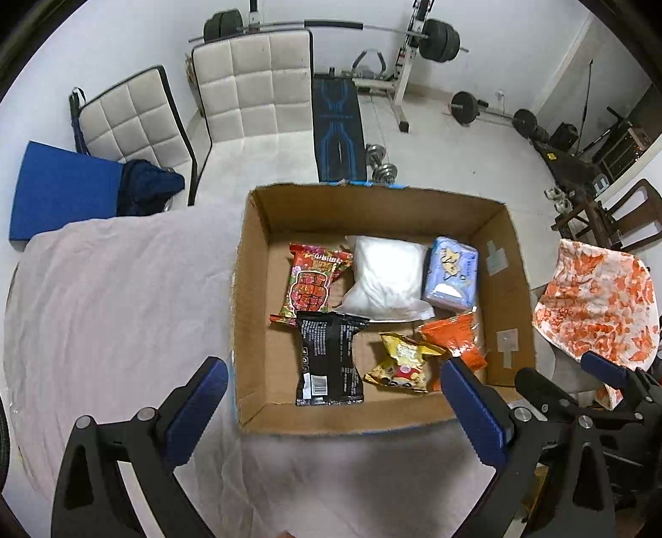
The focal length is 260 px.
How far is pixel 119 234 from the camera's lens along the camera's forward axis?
378 mm

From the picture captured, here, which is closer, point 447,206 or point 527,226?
point 447,206

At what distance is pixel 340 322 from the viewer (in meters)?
0.297

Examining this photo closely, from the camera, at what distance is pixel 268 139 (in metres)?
0.904

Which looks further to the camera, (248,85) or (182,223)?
(248,85)

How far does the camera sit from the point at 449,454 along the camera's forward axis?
28.6 cm

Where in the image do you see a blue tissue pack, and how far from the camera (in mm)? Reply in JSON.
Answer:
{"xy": [451, 271], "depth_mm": 347}

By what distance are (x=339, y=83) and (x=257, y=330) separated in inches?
70.40

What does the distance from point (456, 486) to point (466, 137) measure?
214.5 cm

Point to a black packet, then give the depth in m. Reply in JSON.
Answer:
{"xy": [330, 359], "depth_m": 0.297}

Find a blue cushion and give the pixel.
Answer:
[62,193]

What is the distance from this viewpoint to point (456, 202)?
31.4cm

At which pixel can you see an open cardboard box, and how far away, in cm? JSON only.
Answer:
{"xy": [507, 265], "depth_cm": 31.1}

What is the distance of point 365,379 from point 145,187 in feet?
3.019

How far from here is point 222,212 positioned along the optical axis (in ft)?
1.313

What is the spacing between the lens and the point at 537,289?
732mm

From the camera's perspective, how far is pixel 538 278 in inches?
49.28

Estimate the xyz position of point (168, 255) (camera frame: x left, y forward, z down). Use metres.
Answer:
(0.267, 0.369, -0.025)

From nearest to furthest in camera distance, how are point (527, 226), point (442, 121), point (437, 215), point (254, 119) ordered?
1. point (437, 215)
2. point (254, 119)
3. point (527, 226)
4. point (442, 121)

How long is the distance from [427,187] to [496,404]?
4.985 feet

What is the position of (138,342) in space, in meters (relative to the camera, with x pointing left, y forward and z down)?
(0.302, 0.316, 0.111)

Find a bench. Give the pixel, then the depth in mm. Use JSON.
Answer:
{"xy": [336, 125], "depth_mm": 1332}

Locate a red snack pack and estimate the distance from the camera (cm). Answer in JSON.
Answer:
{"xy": [311, 282], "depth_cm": 33.1}
